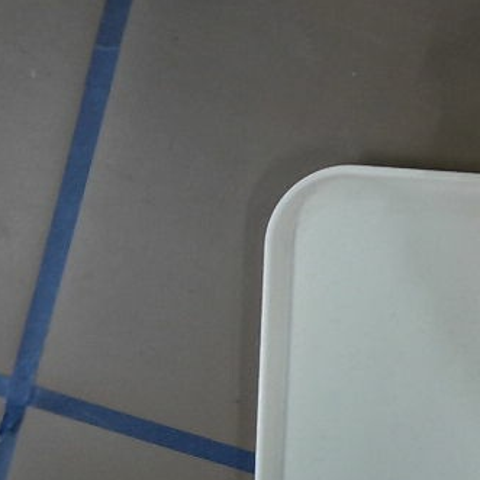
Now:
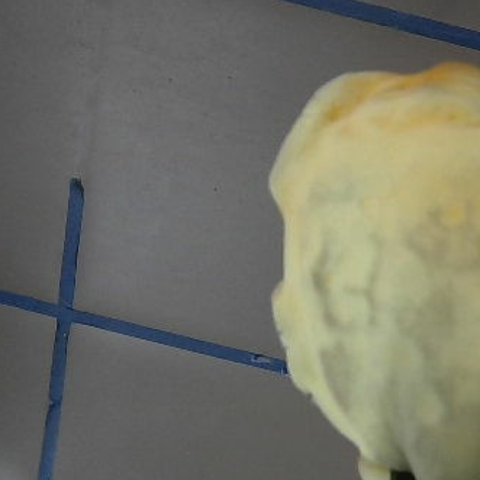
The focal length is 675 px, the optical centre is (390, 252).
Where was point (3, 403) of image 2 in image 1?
out of view
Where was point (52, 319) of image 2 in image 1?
out of view
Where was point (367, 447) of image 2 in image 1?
moved
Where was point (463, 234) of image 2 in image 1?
moved
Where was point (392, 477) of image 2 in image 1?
on the gripper
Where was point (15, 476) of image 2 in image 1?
out of view
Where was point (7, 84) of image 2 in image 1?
out of view
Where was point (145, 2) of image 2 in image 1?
out of view
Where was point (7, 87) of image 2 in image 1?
out of view
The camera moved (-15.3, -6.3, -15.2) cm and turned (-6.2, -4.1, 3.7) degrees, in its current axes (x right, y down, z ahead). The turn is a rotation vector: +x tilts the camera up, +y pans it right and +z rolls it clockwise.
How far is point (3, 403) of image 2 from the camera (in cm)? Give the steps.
Match in image 1: out of view, so can't triangulate
Depth by eye ~ 48.1 cm
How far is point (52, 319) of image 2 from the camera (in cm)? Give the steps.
Match in image 1: out of view, so can't triangulate
Depth by eye ~ 46.1 cm
